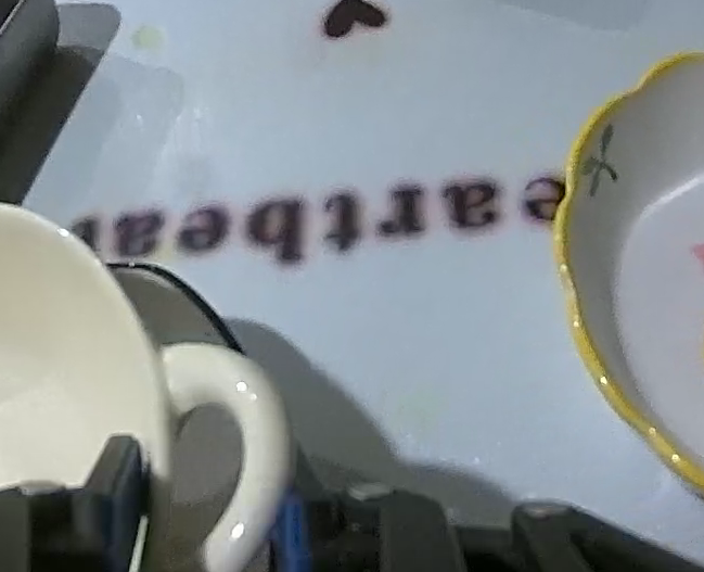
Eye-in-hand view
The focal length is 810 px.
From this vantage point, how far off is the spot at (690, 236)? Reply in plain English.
Seen from the camera, the spot at (690, 236) lies at a depth of 239 mm.
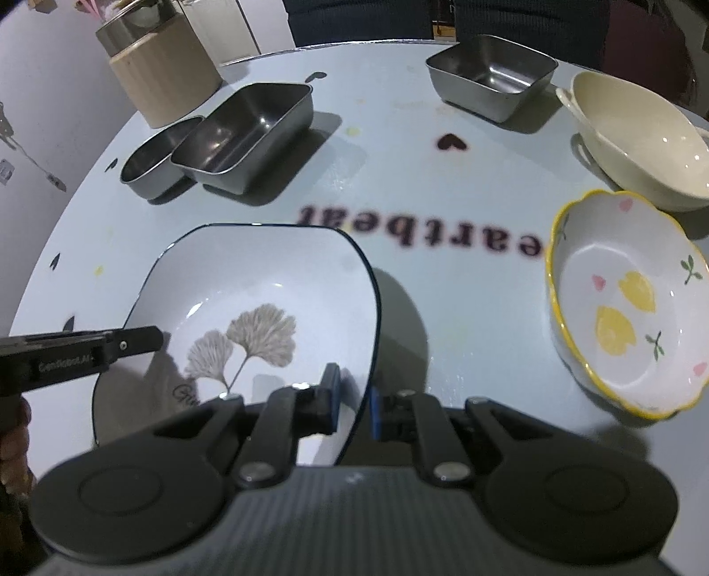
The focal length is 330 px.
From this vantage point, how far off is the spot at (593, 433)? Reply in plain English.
Seen from the camera, the spot at (593, 433) lies at a depth of 143 mm.
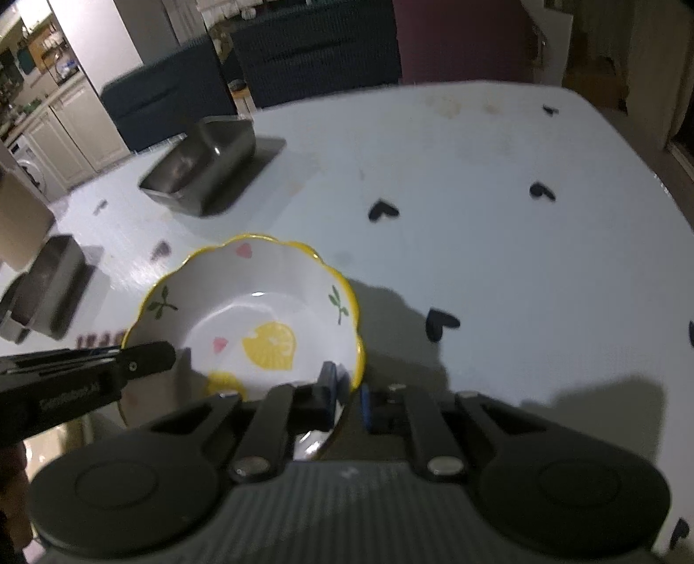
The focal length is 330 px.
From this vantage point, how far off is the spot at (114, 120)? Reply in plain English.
Seen from the camera, the spot at (114, 120) lies at a depth of 690 mm.
